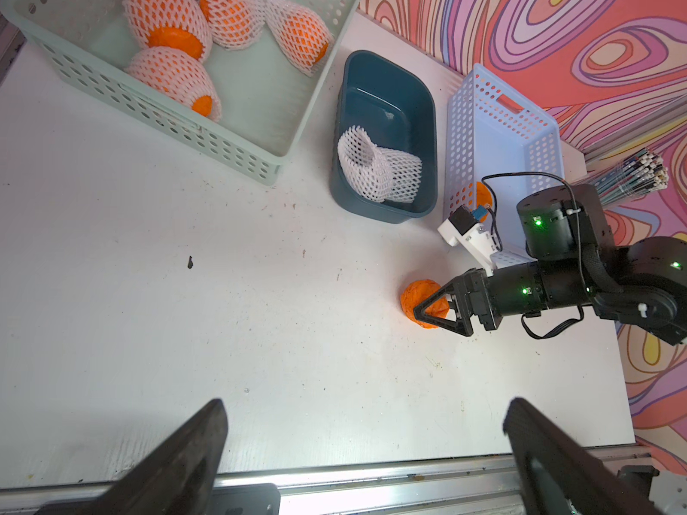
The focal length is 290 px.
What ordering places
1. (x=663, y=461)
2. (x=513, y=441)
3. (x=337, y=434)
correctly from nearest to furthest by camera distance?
1. (x=513, y=441)
2. (x=337, y=434)
3. (x=663, y=461)

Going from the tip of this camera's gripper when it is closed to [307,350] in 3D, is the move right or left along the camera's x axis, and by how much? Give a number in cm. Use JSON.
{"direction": "left", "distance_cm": 5.1}

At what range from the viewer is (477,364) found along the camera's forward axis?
45.8 centimetres

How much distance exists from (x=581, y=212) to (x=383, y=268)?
24.8 centimetres

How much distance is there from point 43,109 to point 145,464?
1.344 ft

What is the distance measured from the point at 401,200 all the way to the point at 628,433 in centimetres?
68.7

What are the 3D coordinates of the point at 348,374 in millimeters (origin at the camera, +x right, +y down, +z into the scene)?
(8, 142, 376)

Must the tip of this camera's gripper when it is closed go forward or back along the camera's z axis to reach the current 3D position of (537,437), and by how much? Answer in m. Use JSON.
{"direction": "back", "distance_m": 0.020}

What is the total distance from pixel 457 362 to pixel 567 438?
1.340 feet

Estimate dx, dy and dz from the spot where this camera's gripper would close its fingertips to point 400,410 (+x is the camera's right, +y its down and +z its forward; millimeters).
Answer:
(71, 146, 296)

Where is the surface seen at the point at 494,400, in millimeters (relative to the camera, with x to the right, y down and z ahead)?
(247, 219, 455)

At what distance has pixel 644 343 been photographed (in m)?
0.622

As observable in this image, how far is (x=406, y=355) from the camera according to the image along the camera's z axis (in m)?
0.414

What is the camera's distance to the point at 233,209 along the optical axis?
370 millimetres

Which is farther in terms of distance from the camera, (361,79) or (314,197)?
(361,79)

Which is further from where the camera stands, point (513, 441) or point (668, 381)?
point (668, 381)

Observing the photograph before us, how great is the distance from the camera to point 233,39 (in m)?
0.387

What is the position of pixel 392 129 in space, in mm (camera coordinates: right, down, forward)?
(89, -213, 502)

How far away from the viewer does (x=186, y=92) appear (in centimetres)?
30.2

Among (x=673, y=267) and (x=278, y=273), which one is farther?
(x=278, y=273)

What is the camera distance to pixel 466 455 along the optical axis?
1.356ft

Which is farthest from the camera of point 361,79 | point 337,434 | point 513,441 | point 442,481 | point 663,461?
point 663,461

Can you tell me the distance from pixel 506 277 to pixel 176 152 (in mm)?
421

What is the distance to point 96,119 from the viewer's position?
33.8 cm

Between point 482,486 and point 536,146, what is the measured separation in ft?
2.086

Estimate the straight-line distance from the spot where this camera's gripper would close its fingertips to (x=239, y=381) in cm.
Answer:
27.5

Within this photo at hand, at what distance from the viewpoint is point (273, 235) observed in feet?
1.249
